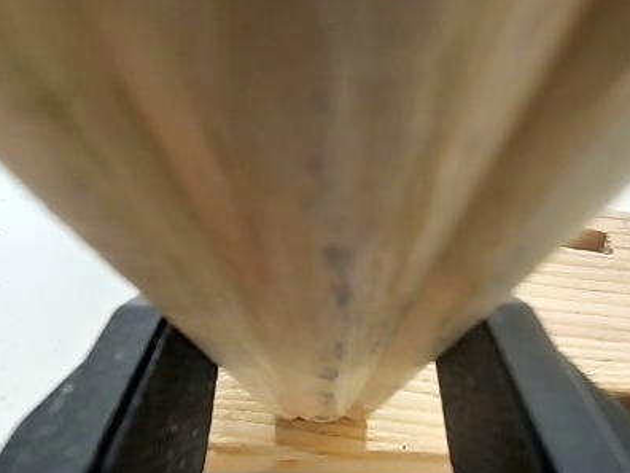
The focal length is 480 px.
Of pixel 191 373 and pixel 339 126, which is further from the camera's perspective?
pixel 191 373

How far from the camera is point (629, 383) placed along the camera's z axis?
0.15 m

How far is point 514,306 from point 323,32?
0.180 feet

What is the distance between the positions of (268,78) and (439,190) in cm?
1.9

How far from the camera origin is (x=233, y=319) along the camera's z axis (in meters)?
0.06

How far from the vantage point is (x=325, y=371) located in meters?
0.08

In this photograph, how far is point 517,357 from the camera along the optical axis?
0.06m

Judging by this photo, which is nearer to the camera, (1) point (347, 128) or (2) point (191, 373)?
(1) point (347, 128)

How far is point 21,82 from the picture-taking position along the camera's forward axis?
3.7cm

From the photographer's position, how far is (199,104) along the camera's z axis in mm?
37

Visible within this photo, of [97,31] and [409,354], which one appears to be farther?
[409,354]

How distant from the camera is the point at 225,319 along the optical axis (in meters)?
0.06

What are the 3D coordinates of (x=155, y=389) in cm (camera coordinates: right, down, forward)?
(-2.1, 2.0, 6.5)

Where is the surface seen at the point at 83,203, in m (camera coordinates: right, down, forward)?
(-0.021, -0.003, 0.046)

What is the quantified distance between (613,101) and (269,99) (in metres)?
0.03

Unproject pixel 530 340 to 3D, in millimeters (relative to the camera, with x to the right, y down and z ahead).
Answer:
(30, 14, 65)

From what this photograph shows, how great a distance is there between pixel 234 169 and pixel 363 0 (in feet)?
0.06

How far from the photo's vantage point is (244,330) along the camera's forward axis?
2.56 inches

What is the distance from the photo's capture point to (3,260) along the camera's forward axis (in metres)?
0.21
